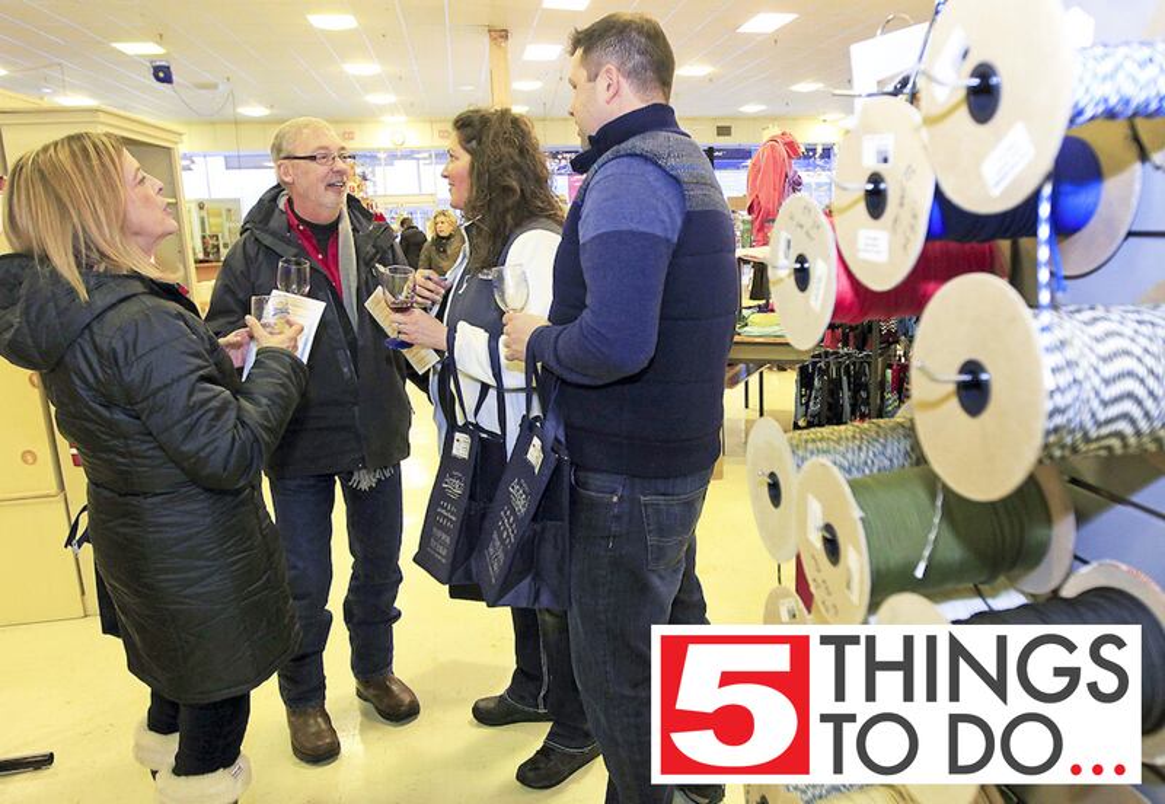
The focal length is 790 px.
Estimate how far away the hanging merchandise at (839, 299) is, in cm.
84.3
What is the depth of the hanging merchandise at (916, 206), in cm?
71.9
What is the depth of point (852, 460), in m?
0.904
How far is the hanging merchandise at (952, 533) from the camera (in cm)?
77.9
